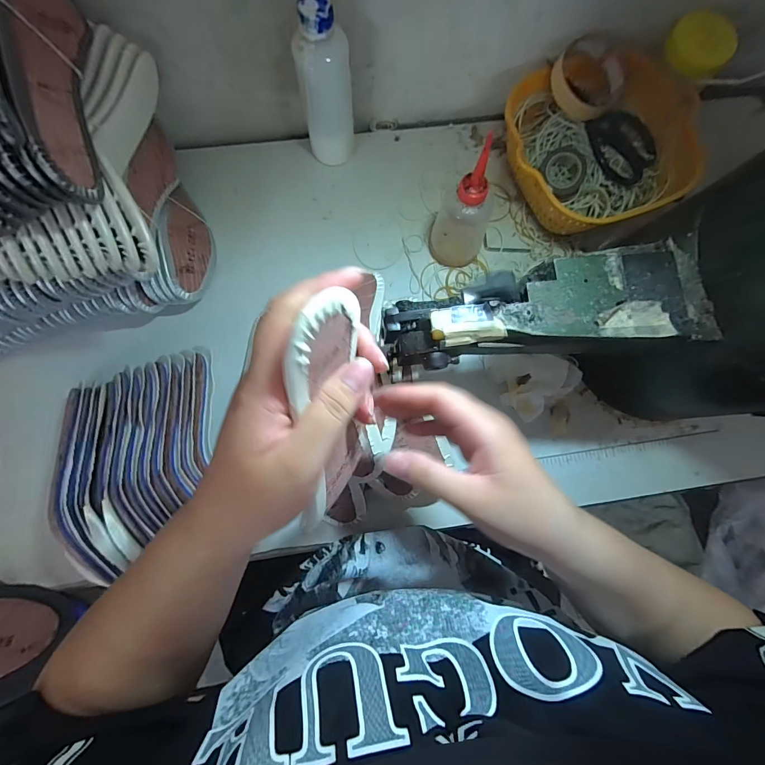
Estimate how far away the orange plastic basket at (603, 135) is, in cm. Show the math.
Edges: (505, 148), (703, 148)
True size ~ 25.0 cm
Size in pixels = 703 - 505 = 198 px
Focal length ~ 370 px
Depth = focal length * true size / size in pixels = 370 * 25.0 / 198 = 46.7 cm
